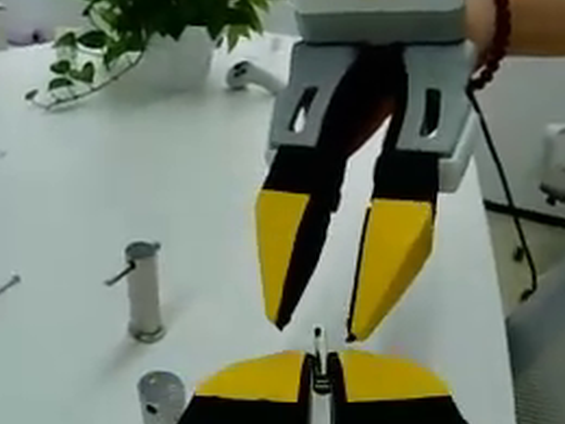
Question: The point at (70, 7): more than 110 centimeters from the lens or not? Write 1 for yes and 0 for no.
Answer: 1

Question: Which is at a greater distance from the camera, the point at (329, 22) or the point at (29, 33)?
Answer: The point at (29, 33).

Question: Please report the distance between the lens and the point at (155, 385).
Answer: 17.7 centimeters.

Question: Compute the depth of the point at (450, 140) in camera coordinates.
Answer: 15.9 centimeters.

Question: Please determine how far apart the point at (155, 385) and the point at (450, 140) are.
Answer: 15.2 centimeters.

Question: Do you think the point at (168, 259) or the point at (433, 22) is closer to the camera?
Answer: The point at (433, 22).

